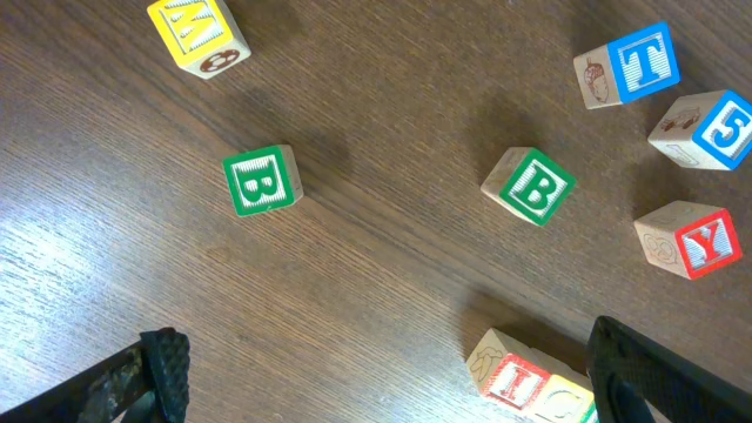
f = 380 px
For the jaws to reach the yellow block at pixel (x=194, y=29), they need to travel 0.083 metres left, 0.071 metres up and 0.122 metres forward.
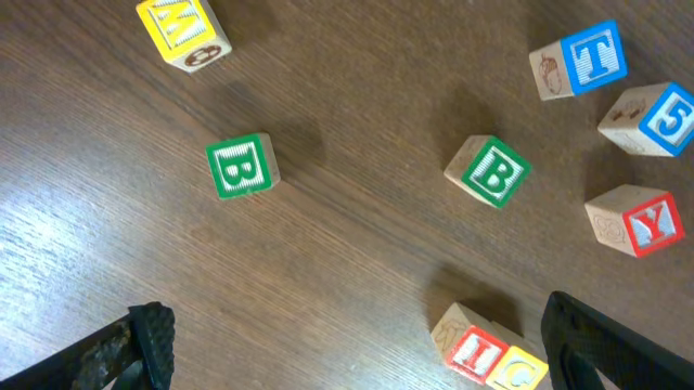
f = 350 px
For the jaws to reach the wooden cube at pixel (x=646, y=125), they need to travel 0.165 metres right, 0.023 metres up and 0.118 metres forward.
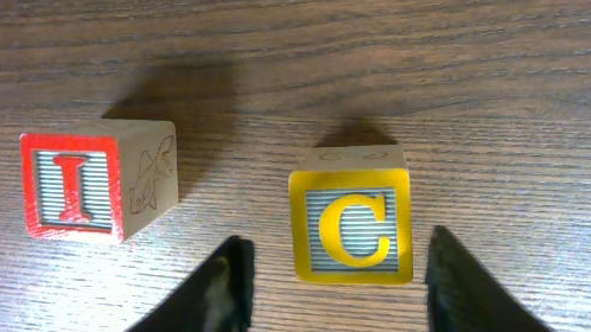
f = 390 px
For the jaws to reach the wooden cube at pixel (x=101, y=182), they need to travel 0.060 metres left, 0.011 metres up and 0.015 metres forward.
